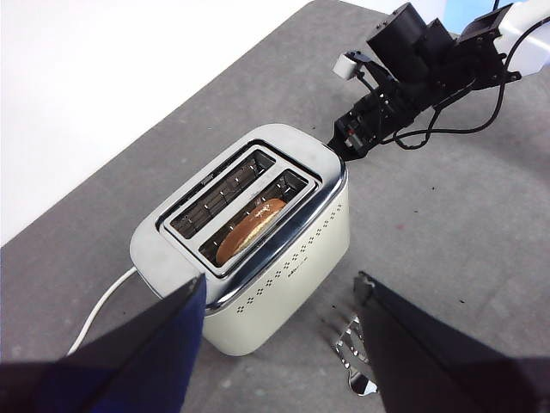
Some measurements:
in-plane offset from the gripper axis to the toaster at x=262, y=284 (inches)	left by 0.8, then down by 5.7
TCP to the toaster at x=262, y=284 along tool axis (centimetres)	23.6
